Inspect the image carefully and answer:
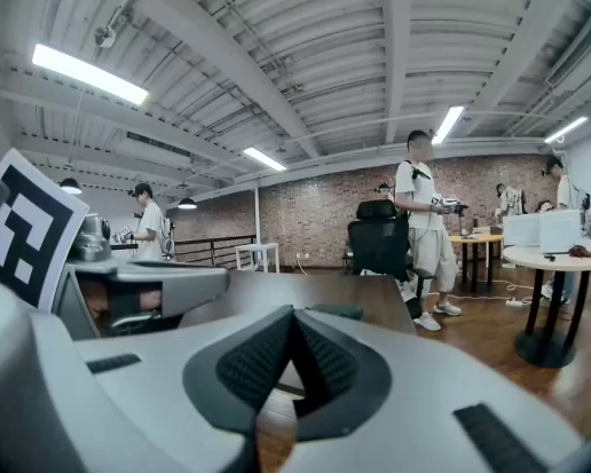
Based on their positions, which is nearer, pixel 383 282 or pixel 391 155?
pixel 383 282

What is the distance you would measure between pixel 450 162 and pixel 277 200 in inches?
172.32

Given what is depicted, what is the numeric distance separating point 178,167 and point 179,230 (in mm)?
3315

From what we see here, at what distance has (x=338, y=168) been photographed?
3.826 metres

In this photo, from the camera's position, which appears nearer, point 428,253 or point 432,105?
point 428,253

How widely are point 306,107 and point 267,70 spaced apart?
0.945 m

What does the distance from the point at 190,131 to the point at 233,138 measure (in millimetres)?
833

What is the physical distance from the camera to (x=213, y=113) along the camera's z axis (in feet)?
7.213

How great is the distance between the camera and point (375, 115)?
2490 mm

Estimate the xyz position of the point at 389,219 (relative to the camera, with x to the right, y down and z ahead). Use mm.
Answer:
(783, -131, 1319)

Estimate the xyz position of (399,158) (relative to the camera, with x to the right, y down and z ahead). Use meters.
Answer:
(2.320, -1.689, 3.257)

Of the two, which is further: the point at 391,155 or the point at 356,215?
the point at 391,155

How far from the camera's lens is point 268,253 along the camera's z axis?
14.923ft

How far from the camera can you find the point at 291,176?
4.316m

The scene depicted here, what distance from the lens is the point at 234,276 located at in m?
1.178

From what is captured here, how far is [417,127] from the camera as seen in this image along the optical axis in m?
2.693

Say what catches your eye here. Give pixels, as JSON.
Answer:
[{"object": "case", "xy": [338, 313]}]

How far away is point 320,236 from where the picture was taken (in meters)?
4.170
